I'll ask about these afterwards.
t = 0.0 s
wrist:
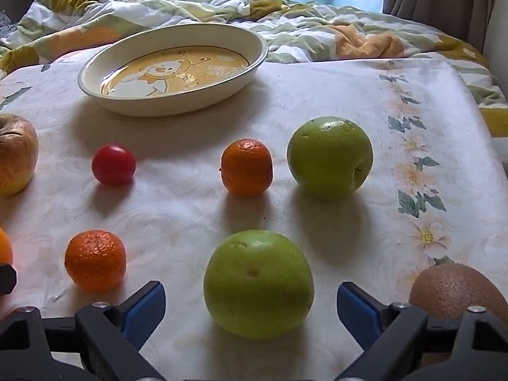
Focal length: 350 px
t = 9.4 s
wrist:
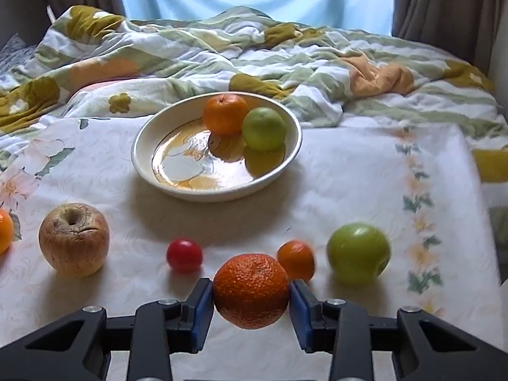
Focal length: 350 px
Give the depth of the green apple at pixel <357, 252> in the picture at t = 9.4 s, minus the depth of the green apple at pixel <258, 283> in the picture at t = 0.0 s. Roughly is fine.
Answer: 12 centimetres
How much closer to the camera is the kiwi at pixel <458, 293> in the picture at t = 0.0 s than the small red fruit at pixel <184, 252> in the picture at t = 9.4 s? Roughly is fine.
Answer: 15 centimetres
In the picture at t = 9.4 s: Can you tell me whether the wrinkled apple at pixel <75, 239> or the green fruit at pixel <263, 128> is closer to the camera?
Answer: The wrinkled apple
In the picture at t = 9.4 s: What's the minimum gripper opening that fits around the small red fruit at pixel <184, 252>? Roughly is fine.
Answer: 3 centimetres
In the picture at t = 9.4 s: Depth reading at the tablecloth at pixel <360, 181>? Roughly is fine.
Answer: 37 centimetres
